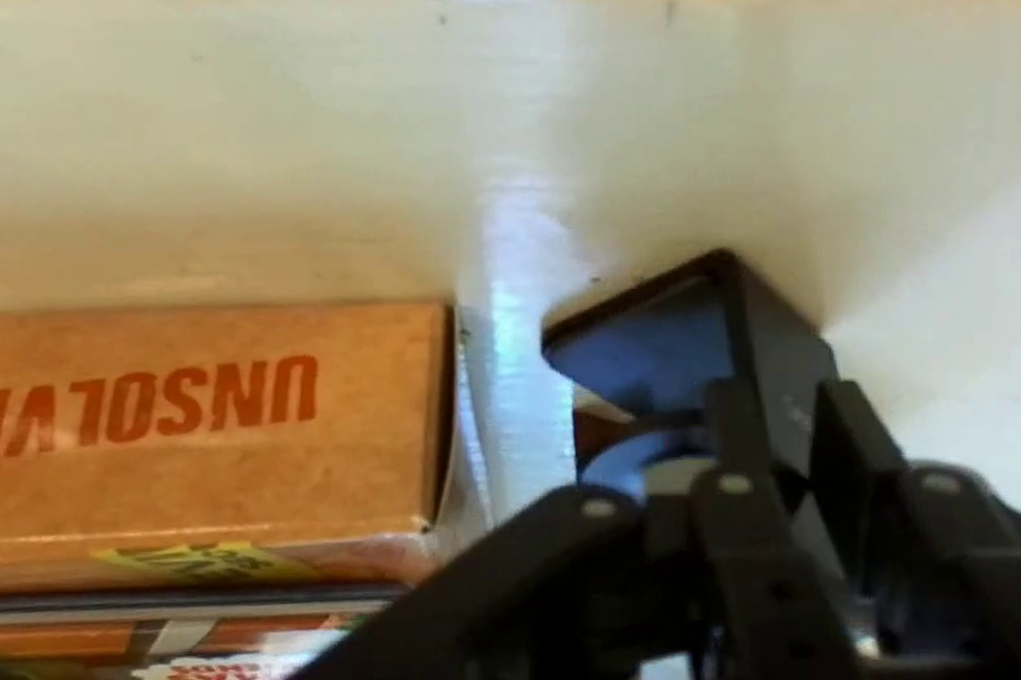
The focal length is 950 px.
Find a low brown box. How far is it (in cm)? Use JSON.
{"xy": [292, 446], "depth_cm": 17.9}
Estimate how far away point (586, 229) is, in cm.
18.4
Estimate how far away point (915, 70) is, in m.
0.157
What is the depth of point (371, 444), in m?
0.179
